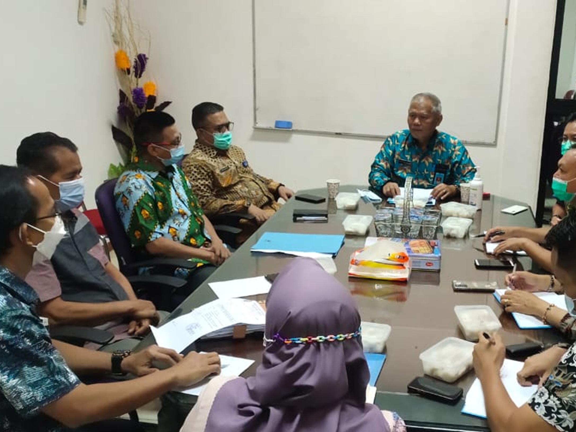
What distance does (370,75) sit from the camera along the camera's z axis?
4203mm

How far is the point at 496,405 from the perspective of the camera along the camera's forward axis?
1.09 metres

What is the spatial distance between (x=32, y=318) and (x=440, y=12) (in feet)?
12.1

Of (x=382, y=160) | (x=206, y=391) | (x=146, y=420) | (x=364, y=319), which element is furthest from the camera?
(x=382, y=160)

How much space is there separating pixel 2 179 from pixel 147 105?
345 cm

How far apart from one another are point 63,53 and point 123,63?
672 mm

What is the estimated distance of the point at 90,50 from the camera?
13.1 ft

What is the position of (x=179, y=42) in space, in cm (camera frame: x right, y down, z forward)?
(-89, -142, 447)

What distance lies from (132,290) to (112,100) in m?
2.62

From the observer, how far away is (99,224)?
11.1ft

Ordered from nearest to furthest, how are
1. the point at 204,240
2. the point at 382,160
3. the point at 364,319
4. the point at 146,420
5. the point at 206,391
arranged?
the point at 206,391
the point at 364,319
the point at 146,420
the point at 204,240
the point at 382,160

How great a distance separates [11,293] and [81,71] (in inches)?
123

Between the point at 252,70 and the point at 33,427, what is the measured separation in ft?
11.8

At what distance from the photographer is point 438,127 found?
4.12 m

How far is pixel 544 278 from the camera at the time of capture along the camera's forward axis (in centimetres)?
171

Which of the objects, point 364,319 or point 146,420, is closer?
point 364,319

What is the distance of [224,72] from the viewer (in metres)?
4.46

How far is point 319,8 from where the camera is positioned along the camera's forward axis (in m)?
4.16

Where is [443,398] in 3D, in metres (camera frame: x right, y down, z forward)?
(0.33, 0.39, 1.15)

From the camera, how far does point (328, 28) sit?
4184 mm

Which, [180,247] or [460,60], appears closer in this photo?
[180,247]

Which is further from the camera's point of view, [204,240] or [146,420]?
[204,240]

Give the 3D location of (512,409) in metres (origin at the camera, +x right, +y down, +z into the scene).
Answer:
(0.44, 0.38, 1.06)
